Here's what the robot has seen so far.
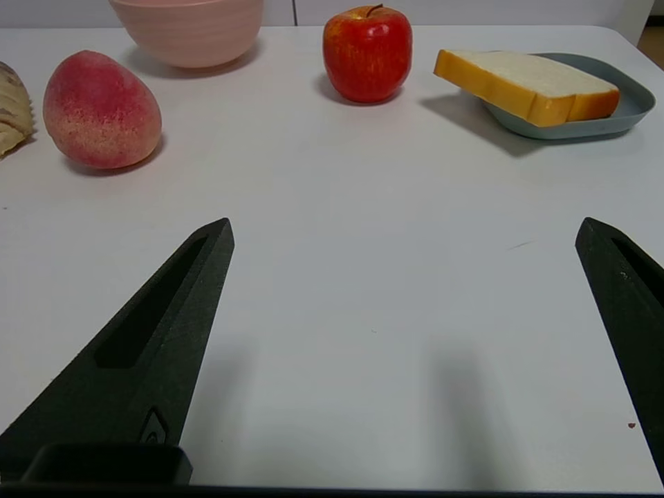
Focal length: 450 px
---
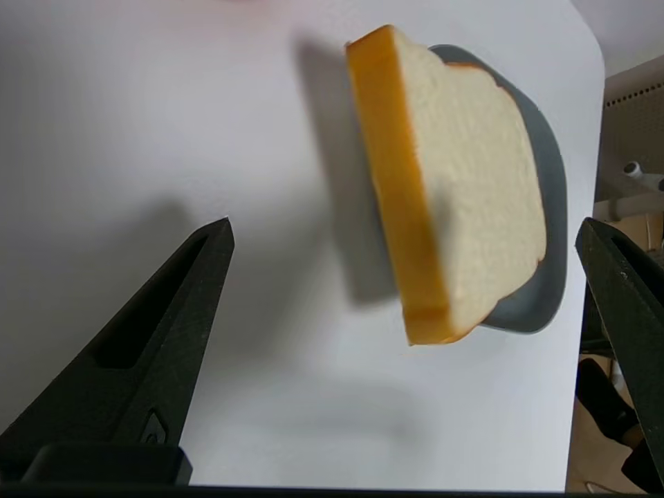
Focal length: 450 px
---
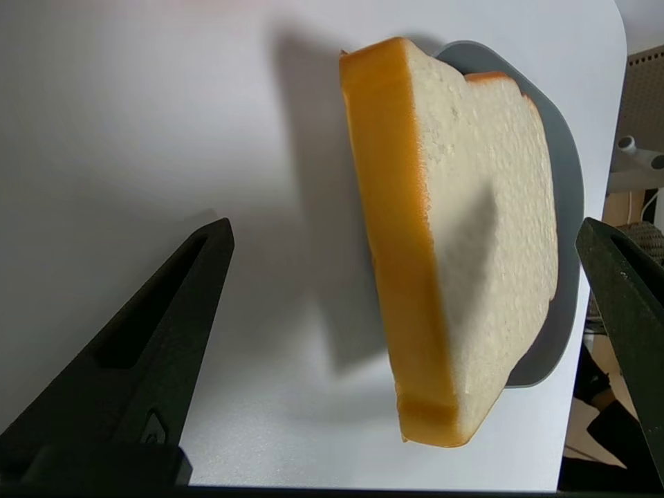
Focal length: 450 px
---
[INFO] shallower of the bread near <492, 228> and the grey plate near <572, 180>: The bread
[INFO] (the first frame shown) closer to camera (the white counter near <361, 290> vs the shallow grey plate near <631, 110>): The white counter
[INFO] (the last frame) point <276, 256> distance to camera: 14.8 centimetres
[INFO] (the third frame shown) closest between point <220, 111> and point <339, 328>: Point <220, 111>
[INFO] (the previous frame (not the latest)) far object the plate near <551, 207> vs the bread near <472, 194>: The plate
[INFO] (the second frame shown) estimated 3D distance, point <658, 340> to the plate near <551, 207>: 20.0 centimetres
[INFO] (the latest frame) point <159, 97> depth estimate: 12.8 centimetres
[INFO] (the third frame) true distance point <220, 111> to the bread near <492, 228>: 9.3 centimetres
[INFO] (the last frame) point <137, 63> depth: 12.5 centimetres
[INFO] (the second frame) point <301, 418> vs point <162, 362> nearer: Point <162, 362>
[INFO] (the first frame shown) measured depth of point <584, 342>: 20.7 centimetres
